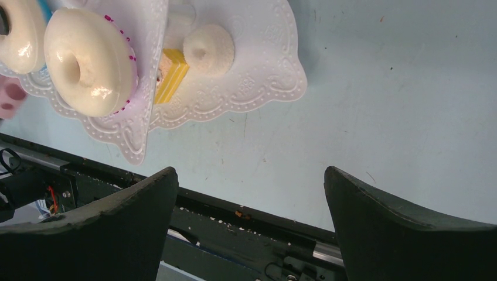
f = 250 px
Q1. If the yellow cake and the donut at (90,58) swapped places, would the yellow cake end up closer to the camera than it is now?
A1. Yes

Q2. If a flash went off at the camera, which object would its light reach last, the donut or the yellow cake?
A2. The yellow cake

Q3. To find the donut in a copy of this photo flipped top-to-bottom, should you look on the left or right?
A3. Left

Q4. If the yellow cake must leave the photo by the nearest side, which way does it travel, right or left?
A4. Left

